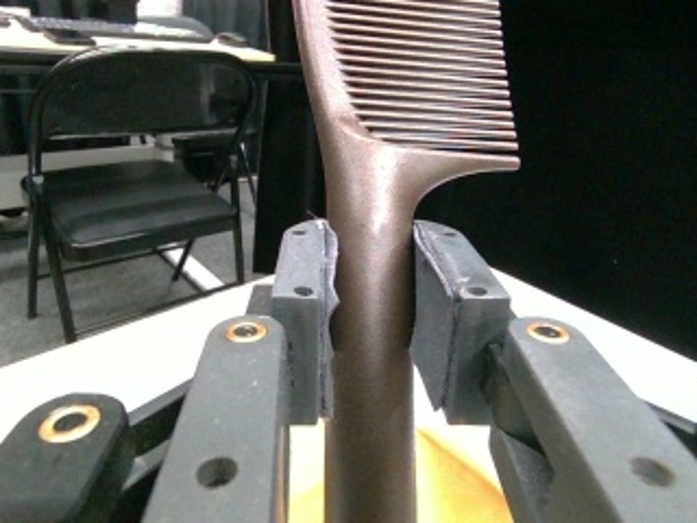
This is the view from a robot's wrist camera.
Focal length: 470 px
Prompt: Depth to the comb at <371, 164>, please.
Response: about 10 cm

Prompt: Depth to the spot at pixel <264, 221>, please.
Response: about 140 cm

Prompt: Depth to the spot at pixel <449, 402>, please.
Response: about 9 cm

